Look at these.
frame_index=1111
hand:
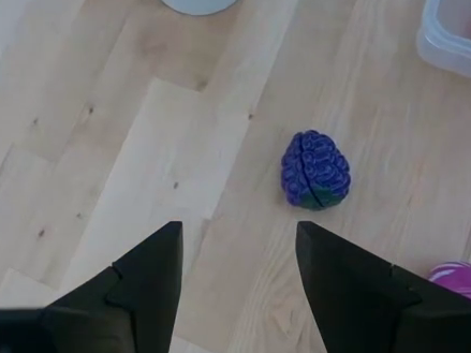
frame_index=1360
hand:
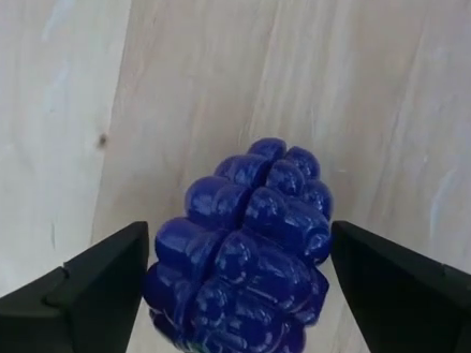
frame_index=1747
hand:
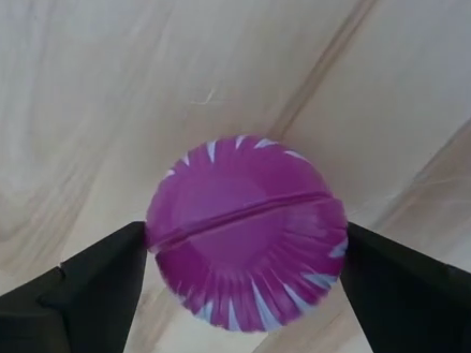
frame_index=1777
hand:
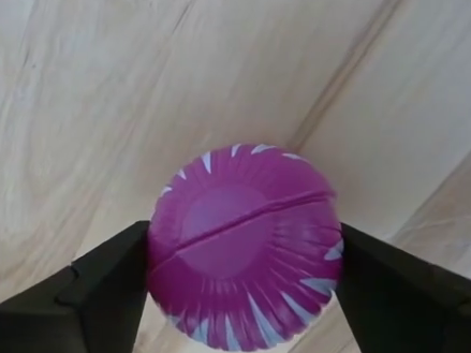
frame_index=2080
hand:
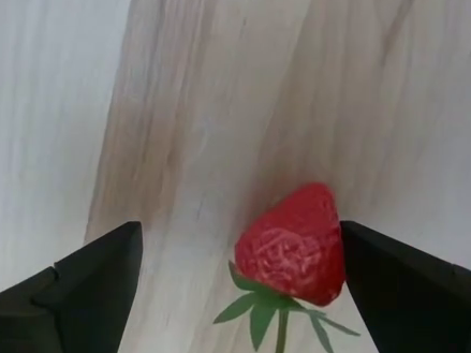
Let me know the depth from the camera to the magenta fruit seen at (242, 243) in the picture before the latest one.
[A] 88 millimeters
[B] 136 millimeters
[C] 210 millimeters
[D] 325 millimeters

A

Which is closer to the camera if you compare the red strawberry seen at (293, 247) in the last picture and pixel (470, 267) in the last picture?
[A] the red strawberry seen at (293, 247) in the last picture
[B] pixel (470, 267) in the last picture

A

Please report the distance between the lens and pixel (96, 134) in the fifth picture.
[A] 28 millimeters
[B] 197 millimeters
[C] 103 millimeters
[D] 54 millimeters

C

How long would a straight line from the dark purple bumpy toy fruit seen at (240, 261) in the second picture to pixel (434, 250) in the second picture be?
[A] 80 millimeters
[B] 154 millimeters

A

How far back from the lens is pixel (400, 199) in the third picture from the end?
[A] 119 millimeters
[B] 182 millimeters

A

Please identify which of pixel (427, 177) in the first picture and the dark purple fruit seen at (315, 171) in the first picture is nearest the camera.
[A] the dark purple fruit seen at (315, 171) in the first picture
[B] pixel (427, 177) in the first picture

A

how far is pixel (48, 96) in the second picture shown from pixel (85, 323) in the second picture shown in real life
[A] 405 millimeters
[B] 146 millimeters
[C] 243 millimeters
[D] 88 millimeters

D

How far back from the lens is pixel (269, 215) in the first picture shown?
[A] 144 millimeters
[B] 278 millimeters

B

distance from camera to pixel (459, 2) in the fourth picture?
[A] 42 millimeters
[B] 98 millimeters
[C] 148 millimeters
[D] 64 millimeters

B

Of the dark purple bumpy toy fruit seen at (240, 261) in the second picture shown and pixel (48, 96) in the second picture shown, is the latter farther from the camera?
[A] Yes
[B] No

A

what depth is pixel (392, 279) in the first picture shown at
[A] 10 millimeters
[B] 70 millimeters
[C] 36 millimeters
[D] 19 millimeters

B

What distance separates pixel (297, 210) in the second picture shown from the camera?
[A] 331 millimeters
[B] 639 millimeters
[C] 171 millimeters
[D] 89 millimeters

D

